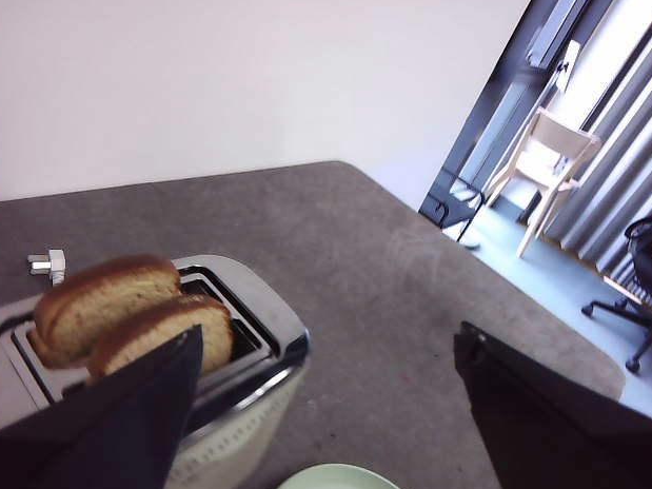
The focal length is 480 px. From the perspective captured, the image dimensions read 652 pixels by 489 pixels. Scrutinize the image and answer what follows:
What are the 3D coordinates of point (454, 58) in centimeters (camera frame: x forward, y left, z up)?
(130.7, -35.1, 50.8)

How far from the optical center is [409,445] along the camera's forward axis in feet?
1.906

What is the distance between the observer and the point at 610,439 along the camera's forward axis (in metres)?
0.073

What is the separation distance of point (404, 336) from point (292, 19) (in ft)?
1.846

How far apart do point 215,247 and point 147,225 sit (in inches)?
4.16

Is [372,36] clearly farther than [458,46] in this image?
No

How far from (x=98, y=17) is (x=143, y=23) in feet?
0.199

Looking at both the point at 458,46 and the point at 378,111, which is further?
the point at 458,46

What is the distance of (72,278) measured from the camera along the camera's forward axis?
12.59 inches

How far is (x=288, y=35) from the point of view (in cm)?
83.4

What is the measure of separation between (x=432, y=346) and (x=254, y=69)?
0.553m

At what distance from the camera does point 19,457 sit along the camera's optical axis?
65mm

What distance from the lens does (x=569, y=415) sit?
0.271 ft

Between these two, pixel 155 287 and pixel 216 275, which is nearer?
pixel 155 287

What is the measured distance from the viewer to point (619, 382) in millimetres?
859

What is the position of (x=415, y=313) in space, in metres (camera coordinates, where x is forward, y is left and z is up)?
(0.804, -0.151, -0.116)

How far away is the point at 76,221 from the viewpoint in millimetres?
689

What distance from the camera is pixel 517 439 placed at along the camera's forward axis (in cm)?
9.9

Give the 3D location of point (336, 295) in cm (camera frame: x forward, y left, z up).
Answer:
(76.8, -1.7, -8.2)

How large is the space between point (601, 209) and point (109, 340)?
140.61 inches

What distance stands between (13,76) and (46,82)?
39mm

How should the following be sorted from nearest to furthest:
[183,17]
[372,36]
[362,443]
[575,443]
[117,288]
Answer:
[575,443], [117,288], [362,443], [183,17], [372,36]

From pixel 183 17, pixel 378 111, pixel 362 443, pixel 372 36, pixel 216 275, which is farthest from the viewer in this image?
pixel 378 111
